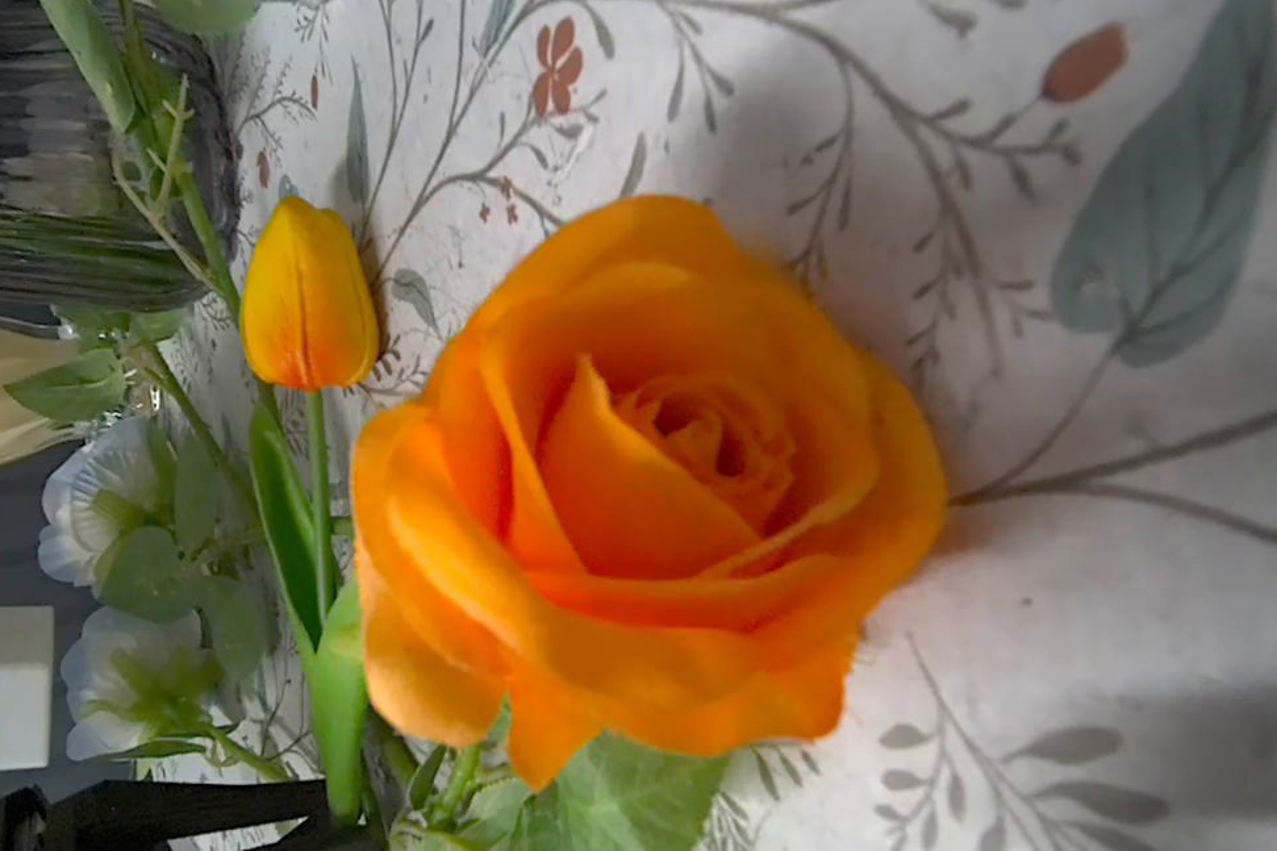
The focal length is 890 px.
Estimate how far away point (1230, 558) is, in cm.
8.8
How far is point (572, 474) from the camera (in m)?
0.099
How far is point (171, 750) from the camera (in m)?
0.458
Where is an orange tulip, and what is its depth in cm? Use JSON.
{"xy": [308, 315], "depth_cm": 22.2}
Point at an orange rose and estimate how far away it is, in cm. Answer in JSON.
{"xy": [647, 486], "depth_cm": 9.7}
